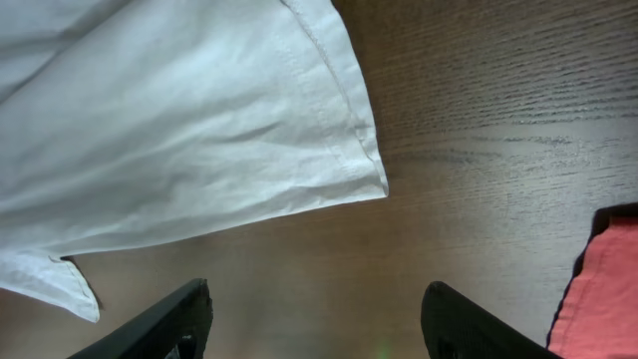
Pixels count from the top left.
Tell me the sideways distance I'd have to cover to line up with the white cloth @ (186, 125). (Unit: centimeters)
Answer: 8.6 left
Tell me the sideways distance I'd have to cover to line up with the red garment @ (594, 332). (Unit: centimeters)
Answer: 22.9 right
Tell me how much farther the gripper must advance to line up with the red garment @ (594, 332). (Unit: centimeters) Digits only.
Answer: 11.8
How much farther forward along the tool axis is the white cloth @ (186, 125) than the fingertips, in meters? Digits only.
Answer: 0.136
